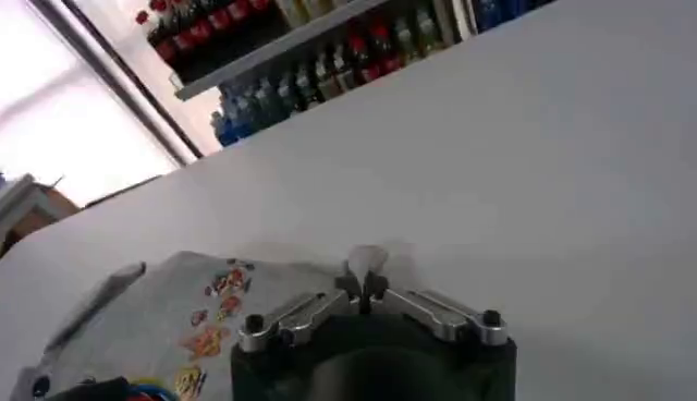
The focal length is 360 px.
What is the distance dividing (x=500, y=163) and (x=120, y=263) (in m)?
0.387

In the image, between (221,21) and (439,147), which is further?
(221,21)

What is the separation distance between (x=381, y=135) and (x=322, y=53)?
107.7 cm

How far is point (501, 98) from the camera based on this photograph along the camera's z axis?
298 millimetres

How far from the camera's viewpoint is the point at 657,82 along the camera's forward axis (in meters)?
0.239

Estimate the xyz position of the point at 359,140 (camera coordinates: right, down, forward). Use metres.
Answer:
(0.007, -0.064, 0.347)

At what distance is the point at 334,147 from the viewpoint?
0.357 metres

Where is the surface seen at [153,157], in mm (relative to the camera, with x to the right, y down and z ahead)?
(-1239, -308, 2220)

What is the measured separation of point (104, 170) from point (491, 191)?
266.7cm

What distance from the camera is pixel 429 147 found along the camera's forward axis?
294mm

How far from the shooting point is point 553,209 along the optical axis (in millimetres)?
204

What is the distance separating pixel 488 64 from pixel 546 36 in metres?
0.058

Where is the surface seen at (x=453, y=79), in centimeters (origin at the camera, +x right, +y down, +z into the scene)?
(9.9, -12.6, 35.3)

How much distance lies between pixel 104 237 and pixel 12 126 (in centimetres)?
239.3

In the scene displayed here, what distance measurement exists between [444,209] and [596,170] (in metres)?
0.091

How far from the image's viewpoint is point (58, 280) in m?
0.419

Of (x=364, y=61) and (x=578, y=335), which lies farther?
(x=364, y=61)

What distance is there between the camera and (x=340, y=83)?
1200mm

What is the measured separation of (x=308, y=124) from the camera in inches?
16.37

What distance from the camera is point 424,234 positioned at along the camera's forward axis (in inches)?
9.19

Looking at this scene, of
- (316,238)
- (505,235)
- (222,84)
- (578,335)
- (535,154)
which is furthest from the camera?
(222,84)

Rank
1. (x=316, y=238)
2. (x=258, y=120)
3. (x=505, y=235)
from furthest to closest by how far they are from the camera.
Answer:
(x=258, y=120)
(x=316, y=238)
(x=505, y=235)

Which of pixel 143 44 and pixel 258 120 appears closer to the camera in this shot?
pixel 258 120
